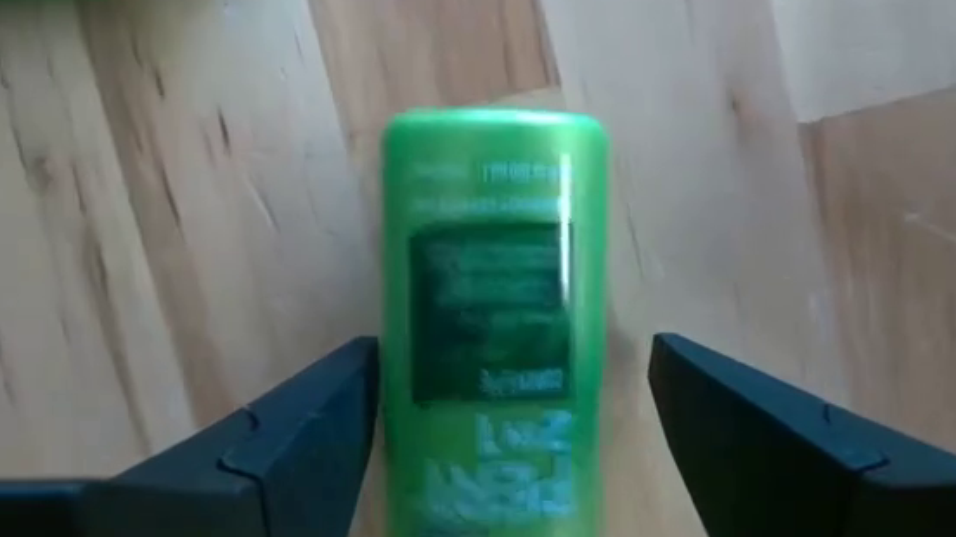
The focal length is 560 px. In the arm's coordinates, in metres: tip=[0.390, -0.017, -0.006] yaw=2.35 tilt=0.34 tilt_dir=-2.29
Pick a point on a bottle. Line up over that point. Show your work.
Bottle: pixel (492, 328)
Going straight down, the gripper lands at: (526, 352)
Gap right in the picture ≈ -0.006 m
Gap up in the picture ≈ 0.008 m
Picture right, in the arm's axes = (cos(yaw), sin(yaw)) = (cos(2.35), sin(2.35)) = (-0.703, 0.711)
Picture up, in the arm's axes = (-sin(yaw), cos(yaw)) = (-0.711, -0.703)
Move = gap right × picture right + gap up × picture up = -0.006 × (-0.703, 0.711) + 0.008 × (-0.711, -0.703) = (-0.001, -0.010) m
Target = tip + move = (0.390, -0.017) + (-0.001, -0.010) = (0.389, -0.027) m
Distance to move = √((-0.001)² + (-0.010)²) = 0.010 m
Already lined up (within 0.02 m)? 0.010 < 0.02, so yes
